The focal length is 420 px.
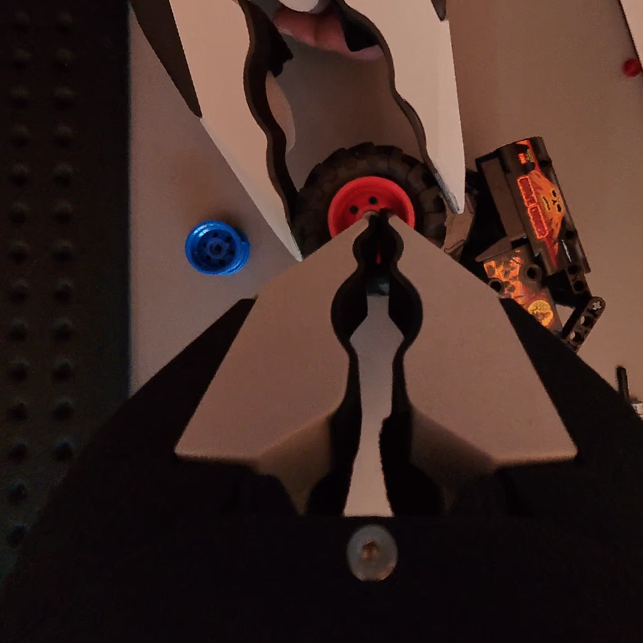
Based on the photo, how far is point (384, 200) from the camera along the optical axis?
0.472 feet

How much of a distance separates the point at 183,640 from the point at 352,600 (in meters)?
0.02

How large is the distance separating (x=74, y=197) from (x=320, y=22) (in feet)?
0.55

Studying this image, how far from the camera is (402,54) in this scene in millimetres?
125

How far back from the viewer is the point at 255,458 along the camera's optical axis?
0.07 m

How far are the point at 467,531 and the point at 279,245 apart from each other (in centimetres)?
22.2

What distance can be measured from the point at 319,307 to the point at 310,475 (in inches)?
1.31

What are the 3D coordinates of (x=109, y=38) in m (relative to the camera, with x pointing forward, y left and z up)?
(0.243, 0.121, 0.166)

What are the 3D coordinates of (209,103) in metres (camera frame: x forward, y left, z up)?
(0.146, 0.039, 0.078)

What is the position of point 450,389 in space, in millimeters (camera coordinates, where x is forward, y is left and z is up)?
(74, -23, -11)

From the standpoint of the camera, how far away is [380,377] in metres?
0.26

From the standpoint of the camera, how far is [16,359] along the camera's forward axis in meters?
0.26

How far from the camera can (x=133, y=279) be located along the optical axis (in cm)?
27.2

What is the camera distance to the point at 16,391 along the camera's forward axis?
264 millimetres

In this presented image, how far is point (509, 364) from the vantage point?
77 mm

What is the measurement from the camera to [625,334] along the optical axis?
241 millimetres

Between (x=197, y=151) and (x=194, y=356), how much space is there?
21.1 centimetres

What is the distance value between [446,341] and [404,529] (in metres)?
0.04
